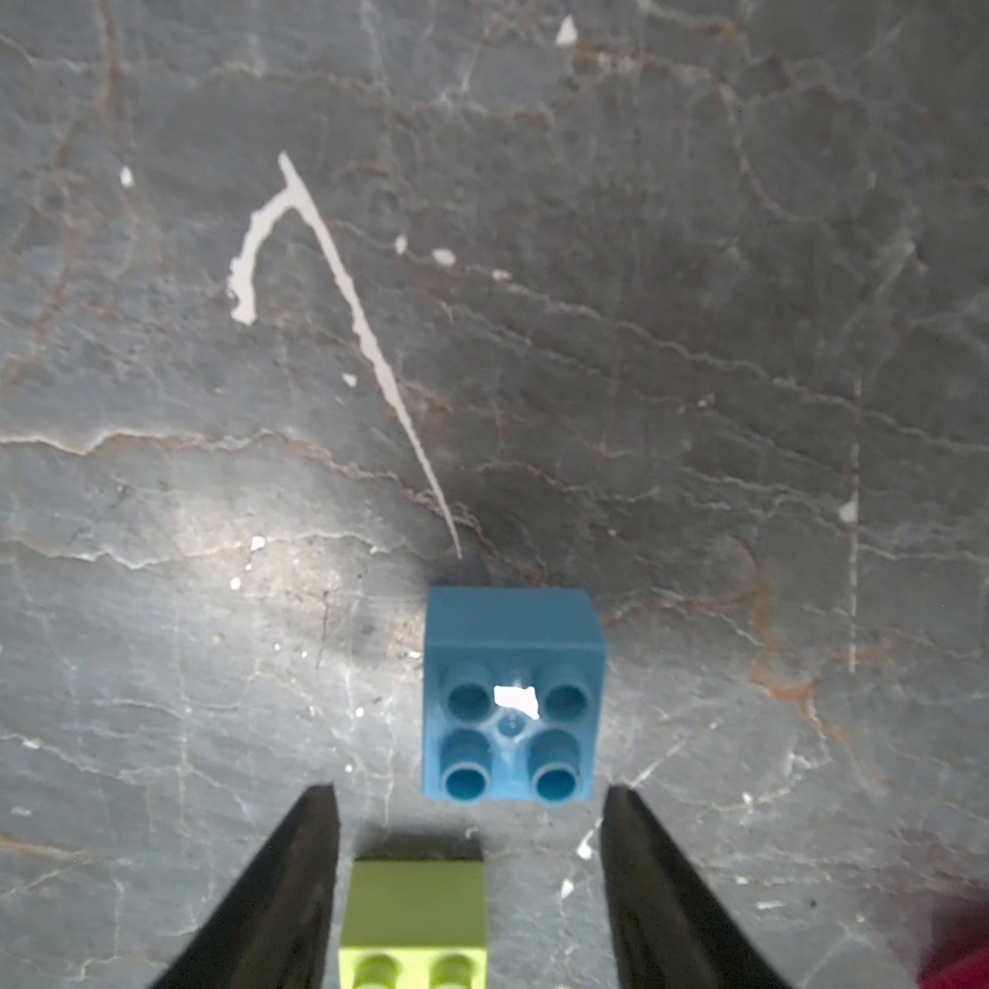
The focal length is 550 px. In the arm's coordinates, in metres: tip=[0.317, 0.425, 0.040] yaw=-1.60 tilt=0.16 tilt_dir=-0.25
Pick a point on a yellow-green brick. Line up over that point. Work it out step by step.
Yellow-green brick: pixel (414, 925)
Going straight down, the gripper lands at: (480, 788)
Gap right in the image: about -0.014 m
Gap up in the image: about -0.043 m
Image right, in the arm's axes = (cos(yaw), sin(yaw)) = (cos(-1.60), sin(-1.60)) = (-0.029, -1.000)
Image up, in the arm's axes = (-sin(yaw), cos(yaw)) = (1.000, -0.029)
Move = gap right * image right + gap up * image up = -0.014 * (-0.029, -1.000) + (-0.043) * (1.000, -0.029) = (-0.043, 0.015) m
Goal = tip + move = (0.317, 0.425) + (-0.043, 0.015) = (0.274, 0.440) m
Length of the move = sqrt((-0.043)^2 + 0.015^2) = 0.046 m
Lined up before the move (within 0.02 m)? 0.046 >= 0.02, so no
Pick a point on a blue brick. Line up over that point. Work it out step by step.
Blue brick: pixel (508, 693)
Going straight down, the gripper lands at: (480, 788)
Gap right in the image: about 0.005 m
Gap up in the image: about 0.017 m
Image right, in the arm's axes = (cos(yaw), sin(yaw)) = (cos(-1.60), sin(-1.60)) = (-0.029, -1.000)
Image up, in the arm's axes = (-sin(yaw), cos(yaw)) = (1.000, -0.029)
Move = gap right * image right + gap up * image up = 0.005 * (-0.029, -1.000) + 0.017 * (1.000, -0.029) = (0.017, -0.005) m
Goal = tip + move = (0.317, 0.425) + (0.017, -0.005) = (0.334, 0.420) m
Length of the move = sqrt(0.017^2 + (-0.005)^2) = 0.018 m
Lined up before the move (within 0.02 m)? 0.018 < 0.02, so yes
